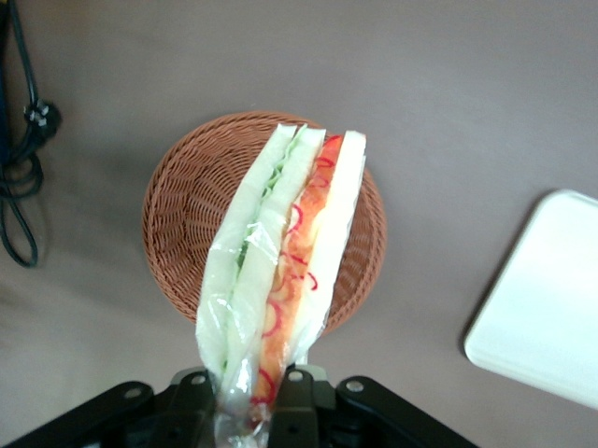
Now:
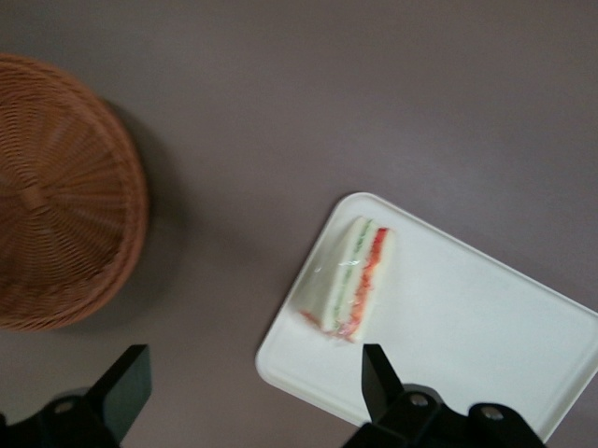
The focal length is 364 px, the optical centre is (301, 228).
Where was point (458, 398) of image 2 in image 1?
out of view
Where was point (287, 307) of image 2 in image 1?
[493, 299]
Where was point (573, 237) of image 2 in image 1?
out of view
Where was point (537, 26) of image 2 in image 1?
out of view
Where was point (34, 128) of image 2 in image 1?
hidden
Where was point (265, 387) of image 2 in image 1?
[472, 370]
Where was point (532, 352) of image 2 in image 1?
out of view
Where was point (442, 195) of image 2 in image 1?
out of view
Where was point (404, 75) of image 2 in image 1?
out of view
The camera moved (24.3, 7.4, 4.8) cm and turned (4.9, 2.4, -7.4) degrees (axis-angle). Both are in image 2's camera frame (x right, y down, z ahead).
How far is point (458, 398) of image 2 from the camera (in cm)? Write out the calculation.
Match in image 1: out of view, so can't triangulate
Depth ≈ 45.3 cm
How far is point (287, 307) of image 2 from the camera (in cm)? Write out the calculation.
Match in image 1: (493, 299)
Lens distortion: small
Without the rotation = (493, 299) rotated by (-4.9, -2.4, 7.4) degrees = (465, 354)
Disparity in x = 465 - 287 = 178 px
Pixels from centre = 465 - 301 = 164 px
Depth = (focal length × move right - pixels from centre × move ahead) / disparity = (364 × 24.3 - 164 × 4.8) / 178 = (8845.2 - 787.2) / 178 = 8058 / 178 = 45.3 cm
